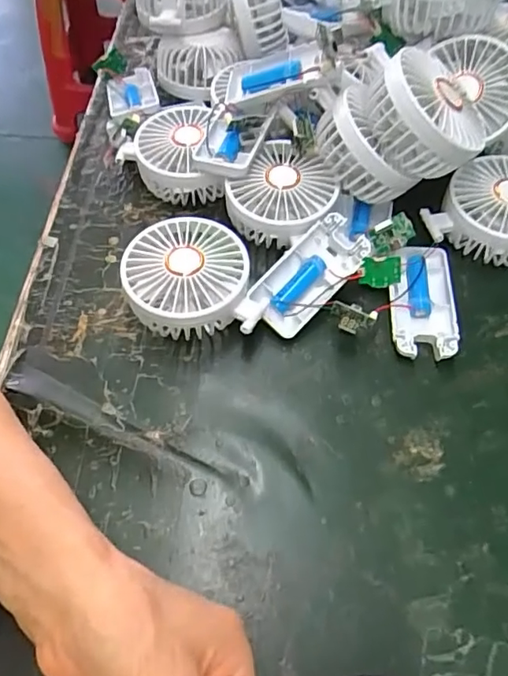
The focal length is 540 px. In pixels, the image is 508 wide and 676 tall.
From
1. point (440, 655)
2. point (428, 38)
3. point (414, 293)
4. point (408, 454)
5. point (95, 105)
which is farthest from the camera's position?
point (95, 105)

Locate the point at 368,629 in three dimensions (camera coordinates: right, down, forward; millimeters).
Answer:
(61, 156, 294)

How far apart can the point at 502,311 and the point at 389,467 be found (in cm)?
15.7

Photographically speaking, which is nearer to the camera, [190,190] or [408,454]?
[408,454]

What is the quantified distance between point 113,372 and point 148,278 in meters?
0.070

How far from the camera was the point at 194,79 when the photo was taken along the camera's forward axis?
532 millimetres

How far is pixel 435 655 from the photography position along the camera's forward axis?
290 mm

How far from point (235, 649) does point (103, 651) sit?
2.22 inches

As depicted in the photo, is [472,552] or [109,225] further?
[109,225]

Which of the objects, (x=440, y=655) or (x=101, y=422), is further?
(x=101, y=422)

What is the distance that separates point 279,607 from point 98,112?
1.554 ft

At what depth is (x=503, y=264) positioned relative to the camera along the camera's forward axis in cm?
42.2

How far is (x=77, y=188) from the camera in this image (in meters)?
0.468

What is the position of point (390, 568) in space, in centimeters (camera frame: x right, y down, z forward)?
(7.7, 13.0, 31.1)

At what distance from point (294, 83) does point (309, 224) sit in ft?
0.367

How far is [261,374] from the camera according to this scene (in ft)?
1.215

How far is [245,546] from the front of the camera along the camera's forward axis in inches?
12.34

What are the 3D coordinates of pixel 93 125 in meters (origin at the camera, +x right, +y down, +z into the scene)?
(-0.156, -0.206, 0.515)

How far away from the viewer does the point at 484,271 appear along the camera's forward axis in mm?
429

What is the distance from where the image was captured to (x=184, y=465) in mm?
336

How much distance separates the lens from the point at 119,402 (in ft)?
1.173

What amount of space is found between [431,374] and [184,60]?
0.372 metres

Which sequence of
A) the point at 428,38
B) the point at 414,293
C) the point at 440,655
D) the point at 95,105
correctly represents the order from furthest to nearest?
the point at 95,105 > the point at 428,38 > the point at 414,293 > the point at 440,655
